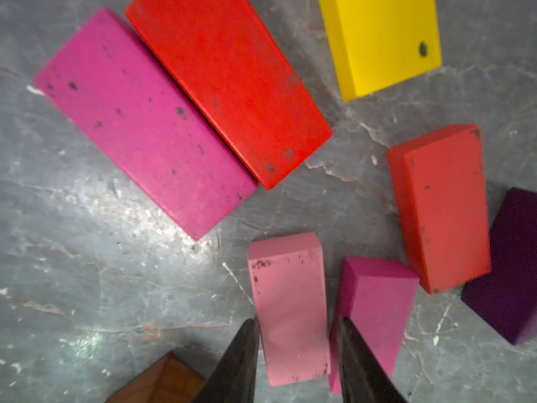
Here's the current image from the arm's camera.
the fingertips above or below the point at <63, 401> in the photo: above
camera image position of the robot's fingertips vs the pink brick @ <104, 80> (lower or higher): lower
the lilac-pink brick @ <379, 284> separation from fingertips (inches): 1.5
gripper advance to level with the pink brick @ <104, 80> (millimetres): 7
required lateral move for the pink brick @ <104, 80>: left
